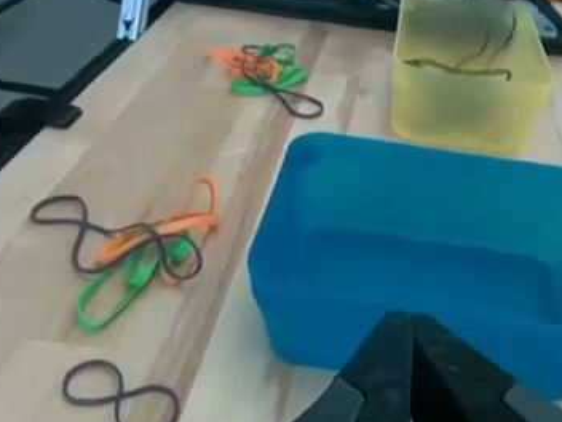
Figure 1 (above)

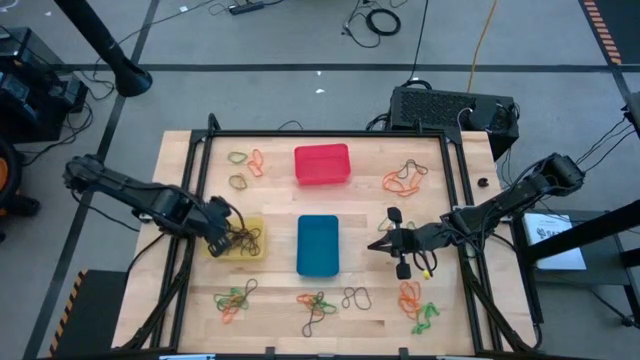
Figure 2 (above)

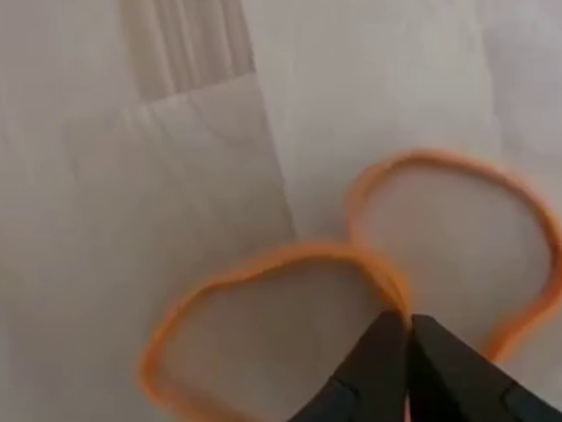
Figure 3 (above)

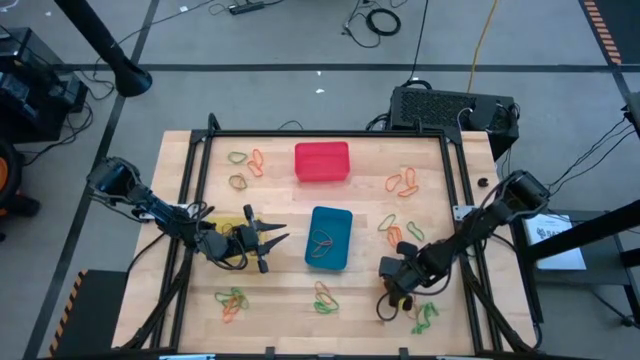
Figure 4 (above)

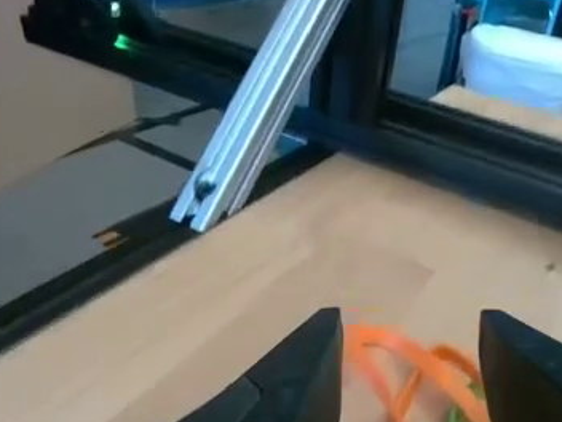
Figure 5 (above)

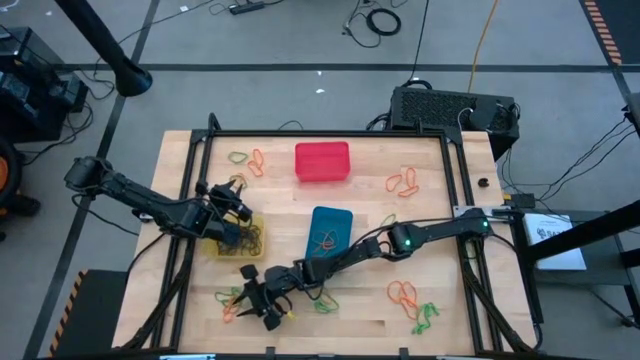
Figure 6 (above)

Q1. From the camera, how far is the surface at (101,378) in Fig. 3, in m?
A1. 0.130

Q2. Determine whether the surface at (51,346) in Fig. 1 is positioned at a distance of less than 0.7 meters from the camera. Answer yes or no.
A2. yes

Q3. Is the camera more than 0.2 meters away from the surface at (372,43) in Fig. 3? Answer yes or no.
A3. no

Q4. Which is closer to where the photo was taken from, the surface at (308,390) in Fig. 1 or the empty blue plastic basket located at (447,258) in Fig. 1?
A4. surface at (308,390) in Fig. 1

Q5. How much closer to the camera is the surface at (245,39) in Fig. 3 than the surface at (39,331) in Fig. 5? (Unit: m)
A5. 0.061

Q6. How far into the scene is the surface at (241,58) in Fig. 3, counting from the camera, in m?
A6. 0.116

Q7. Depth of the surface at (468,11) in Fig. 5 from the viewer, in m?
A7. 2.092

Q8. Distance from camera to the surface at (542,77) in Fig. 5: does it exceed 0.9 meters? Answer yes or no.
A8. yes

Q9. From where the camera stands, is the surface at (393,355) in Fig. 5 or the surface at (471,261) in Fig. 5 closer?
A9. surface at (393,355) in Fig. 5

